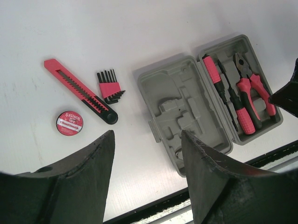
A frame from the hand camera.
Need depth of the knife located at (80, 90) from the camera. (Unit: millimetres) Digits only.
312
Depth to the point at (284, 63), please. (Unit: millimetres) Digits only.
410
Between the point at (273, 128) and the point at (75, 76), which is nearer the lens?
point at (75, 76)
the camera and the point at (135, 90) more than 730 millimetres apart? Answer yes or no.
No
